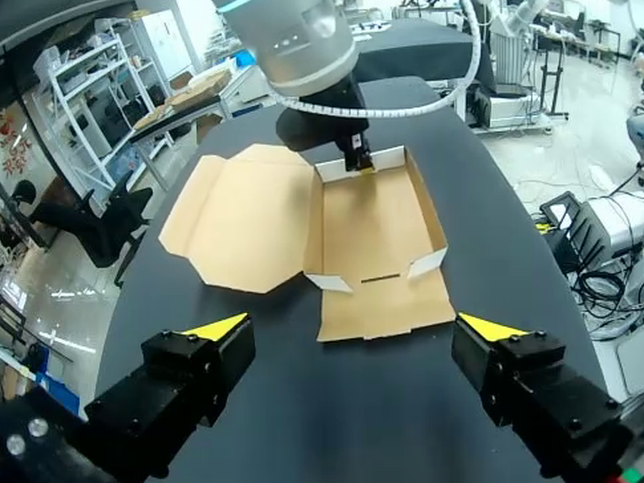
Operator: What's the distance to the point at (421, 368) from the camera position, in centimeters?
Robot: 23.9 cm.
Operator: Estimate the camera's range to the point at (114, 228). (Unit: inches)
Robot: 52.3 in.
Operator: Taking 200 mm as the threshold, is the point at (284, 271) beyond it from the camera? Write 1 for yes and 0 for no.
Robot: 1
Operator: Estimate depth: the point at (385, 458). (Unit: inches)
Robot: 7.6 in.
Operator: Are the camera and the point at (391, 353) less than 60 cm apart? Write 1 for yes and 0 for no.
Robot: 1
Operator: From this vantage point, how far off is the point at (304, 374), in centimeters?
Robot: 26.9 cm.
